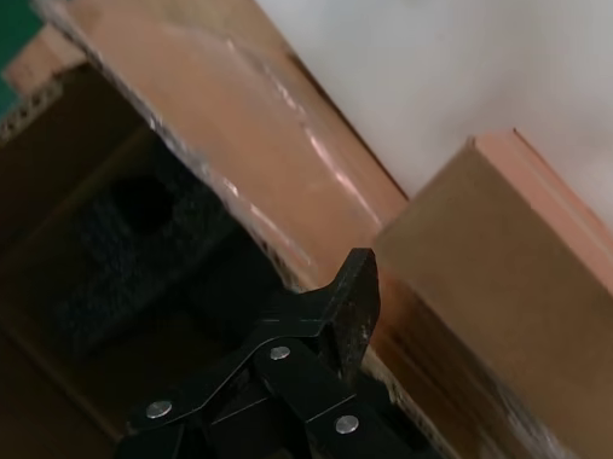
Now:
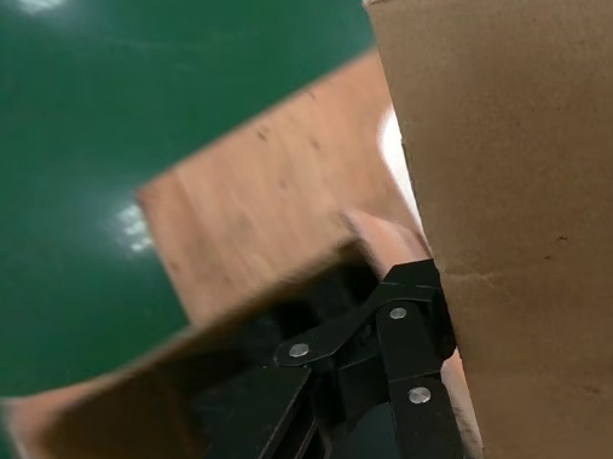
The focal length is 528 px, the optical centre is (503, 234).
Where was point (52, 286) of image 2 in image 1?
out of view
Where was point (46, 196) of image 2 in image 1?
out of view
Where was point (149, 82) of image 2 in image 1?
out of view
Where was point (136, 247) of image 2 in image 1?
out of view
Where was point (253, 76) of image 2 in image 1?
out of view
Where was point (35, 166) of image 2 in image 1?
out of view
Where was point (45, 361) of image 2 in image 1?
out of view
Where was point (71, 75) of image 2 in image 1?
out of view
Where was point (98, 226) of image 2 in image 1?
out of view
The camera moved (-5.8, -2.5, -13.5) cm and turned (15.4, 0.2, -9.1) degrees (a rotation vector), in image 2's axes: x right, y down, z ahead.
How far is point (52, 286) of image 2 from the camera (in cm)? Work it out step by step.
Match in image 1: out of view, so can't triangulate
Depth by eye ~ 55.6 cm
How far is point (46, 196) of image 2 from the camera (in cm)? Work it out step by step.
Match in image 1: out of view, so can't triangulate
Depth by eye ~ 55.4 cm
